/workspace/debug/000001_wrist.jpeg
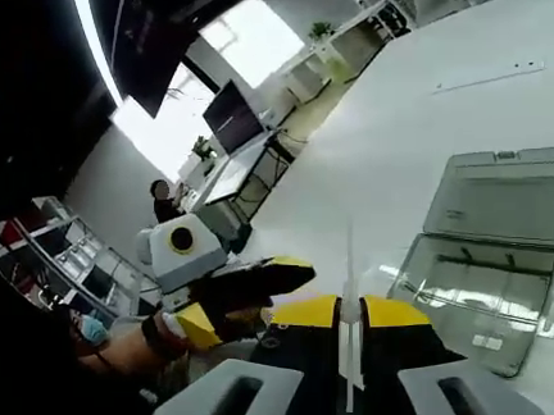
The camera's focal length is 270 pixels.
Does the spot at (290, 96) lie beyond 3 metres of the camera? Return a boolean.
true
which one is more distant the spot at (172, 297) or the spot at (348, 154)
the spot at (348, 154)
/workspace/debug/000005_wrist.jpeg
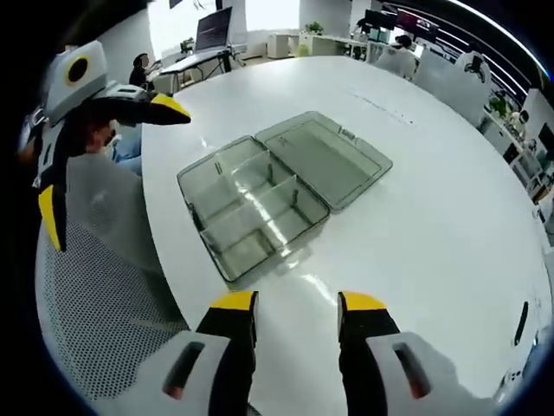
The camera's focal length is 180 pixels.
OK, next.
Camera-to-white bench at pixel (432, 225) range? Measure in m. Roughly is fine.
0.21 metres
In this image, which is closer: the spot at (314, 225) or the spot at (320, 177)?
the spot at (314, 225)
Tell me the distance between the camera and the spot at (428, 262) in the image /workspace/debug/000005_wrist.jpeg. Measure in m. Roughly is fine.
0.18 metres
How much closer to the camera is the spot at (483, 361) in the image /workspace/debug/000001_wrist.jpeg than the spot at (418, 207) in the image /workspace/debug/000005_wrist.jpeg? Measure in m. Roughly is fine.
0.06 metres
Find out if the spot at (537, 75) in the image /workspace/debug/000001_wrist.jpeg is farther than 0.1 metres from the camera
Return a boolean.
true
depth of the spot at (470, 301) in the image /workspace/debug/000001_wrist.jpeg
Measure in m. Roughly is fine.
0.22 metres
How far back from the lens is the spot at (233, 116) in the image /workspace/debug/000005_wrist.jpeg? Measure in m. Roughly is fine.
0.36 metres
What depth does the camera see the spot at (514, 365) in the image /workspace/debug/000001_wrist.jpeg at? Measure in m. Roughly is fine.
0.14 metres
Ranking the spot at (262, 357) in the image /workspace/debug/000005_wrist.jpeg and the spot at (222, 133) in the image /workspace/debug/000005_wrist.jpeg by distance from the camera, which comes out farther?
the spot at (222, 133) in the image /workspace/debug/000005_wrist.jpeg
